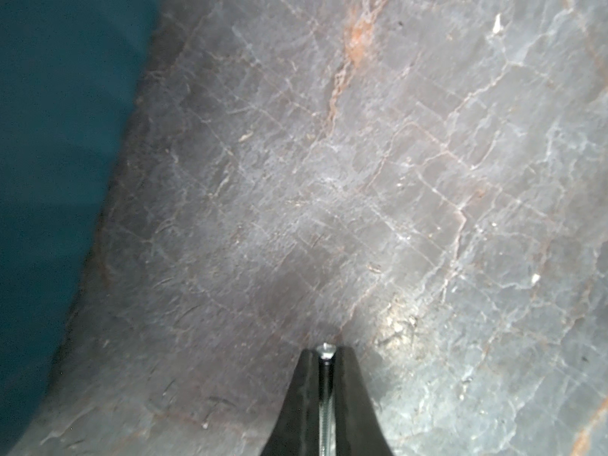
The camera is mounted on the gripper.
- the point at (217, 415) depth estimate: 10.1 cm.
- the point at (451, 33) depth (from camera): 9.2 cm.
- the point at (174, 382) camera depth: 10.0 cm.
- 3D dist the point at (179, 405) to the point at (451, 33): 16.8 cm.
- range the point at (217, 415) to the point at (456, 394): 9.3 cm.
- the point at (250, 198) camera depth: 9.6 cm.
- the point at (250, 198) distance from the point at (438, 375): 9.8 cm.
